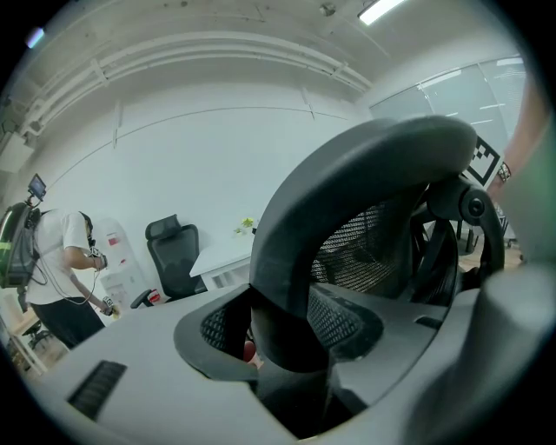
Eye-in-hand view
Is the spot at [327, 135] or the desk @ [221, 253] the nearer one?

Should be the desk @ [221, 253].

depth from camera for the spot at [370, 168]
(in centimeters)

Close to 6.9 cm.

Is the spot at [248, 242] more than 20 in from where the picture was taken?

yes

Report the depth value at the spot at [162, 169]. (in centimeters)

I'd say 100.6 cm.

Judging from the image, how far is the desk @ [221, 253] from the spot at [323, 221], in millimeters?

973 mm or so.

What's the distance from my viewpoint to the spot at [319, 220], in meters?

0.081 m or so.

